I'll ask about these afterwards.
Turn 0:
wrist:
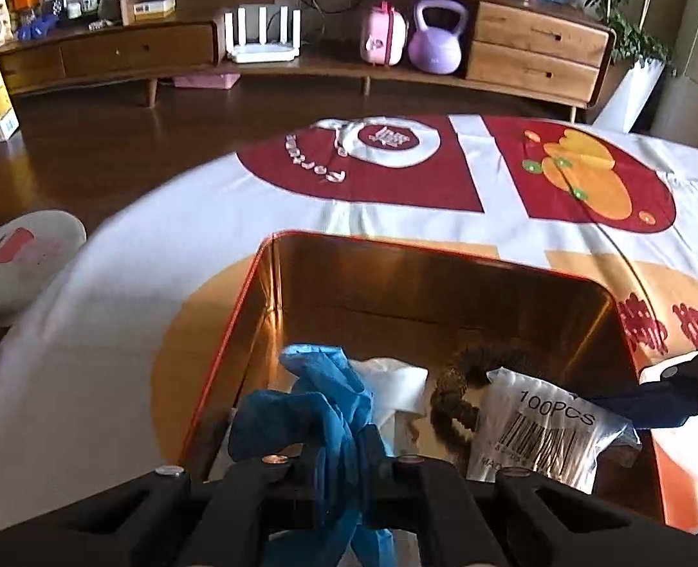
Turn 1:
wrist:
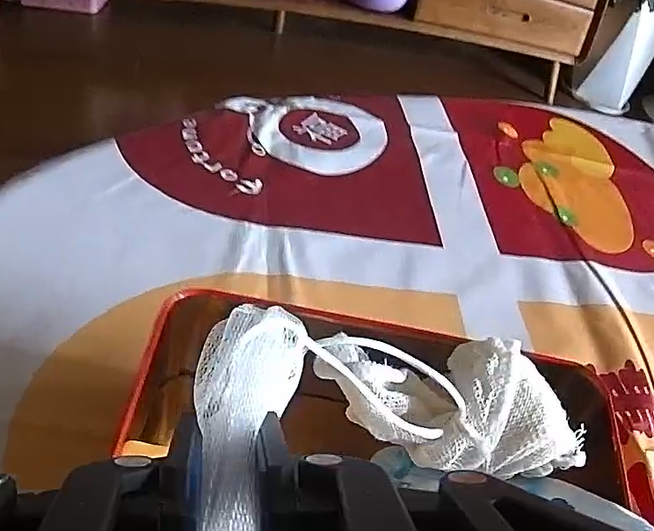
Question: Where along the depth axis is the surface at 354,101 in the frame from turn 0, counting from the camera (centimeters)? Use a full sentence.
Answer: By my estimate, the surface at 354,101 in the frame from turn 0 is 164.8 centimetres from the camera.

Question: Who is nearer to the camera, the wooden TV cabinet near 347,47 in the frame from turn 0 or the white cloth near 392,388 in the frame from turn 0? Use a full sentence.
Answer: Of the wooden TV cabinet near 347,47 in the frame from turn 0 and the white cloth near 392,388 in the frame from turn 0, nearest the camera position is the white cloth.

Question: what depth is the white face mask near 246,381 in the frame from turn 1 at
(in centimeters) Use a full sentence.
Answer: The distance between the camera and the white face mask near 246,381 in the frame from turn 1 comes out to 15.4 centimetres.

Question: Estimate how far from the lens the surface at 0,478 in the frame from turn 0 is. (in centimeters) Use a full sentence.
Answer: The camera sees the surface at 0,478 in the frame from turn 0 at a depth of 18.5 centimetres.

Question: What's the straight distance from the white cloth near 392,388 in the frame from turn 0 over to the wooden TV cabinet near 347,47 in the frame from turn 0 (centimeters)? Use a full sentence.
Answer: The vector from the white cloth near 392,388 in the frame from turn 0 to the wooden TV cabinet near 347,47 in the frame from turn 0 has a length of 169.5 centimetres.

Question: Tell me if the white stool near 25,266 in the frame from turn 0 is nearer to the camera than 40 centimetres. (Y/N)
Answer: N

